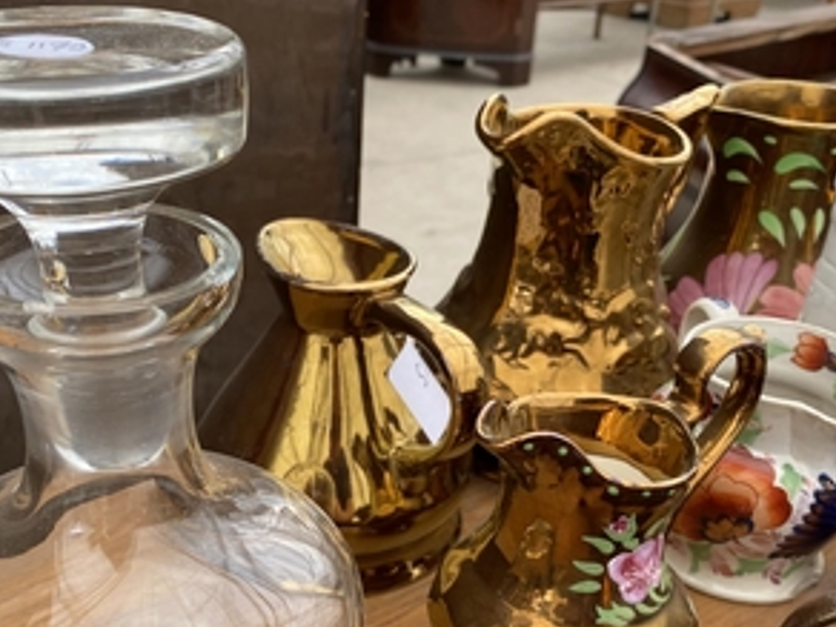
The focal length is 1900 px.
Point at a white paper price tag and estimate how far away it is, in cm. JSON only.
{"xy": [422, 390], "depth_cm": 59.3}
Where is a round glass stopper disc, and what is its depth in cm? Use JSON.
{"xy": [64, 101], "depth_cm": 39.3}
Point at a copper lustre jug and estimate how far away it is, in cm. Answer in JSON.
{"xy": [585, 553], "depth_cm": 50.9}
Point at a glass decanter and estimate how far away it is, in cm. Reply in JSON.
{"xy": [118, 533], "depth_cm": 48.4}
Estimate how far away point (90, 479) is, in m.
0.473
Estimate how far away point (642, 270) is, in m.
0.603
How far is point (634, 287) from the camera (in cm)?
60.2
